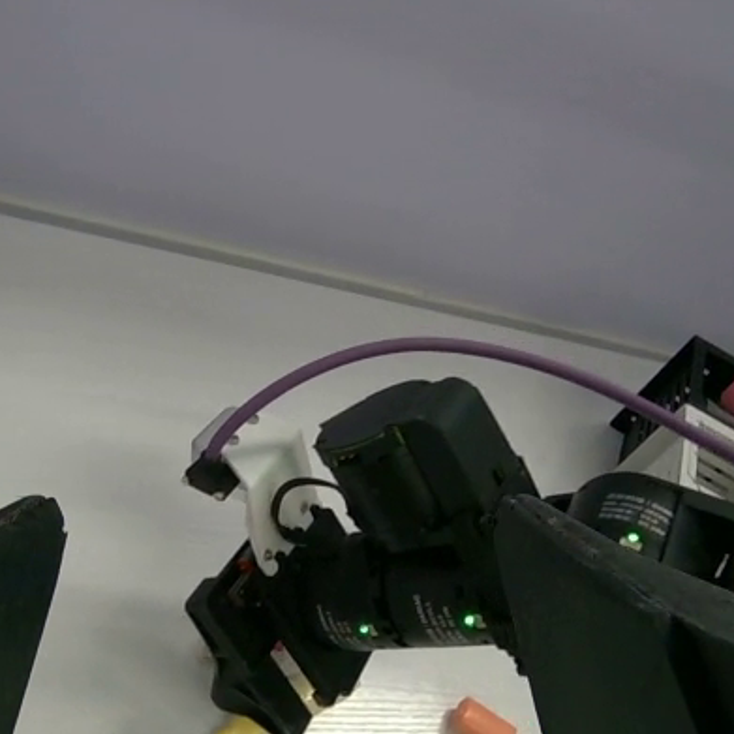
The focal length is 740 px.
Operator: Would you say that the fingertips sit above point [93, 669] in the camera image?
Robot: yes
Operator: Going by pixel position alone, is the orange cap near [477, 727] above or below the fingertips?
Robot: below
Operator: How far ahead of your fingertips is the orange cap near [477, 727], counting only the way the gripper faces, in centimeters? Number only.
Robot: 7
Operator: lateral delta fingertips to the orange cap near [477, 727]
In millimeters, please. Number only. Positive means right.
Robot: +118
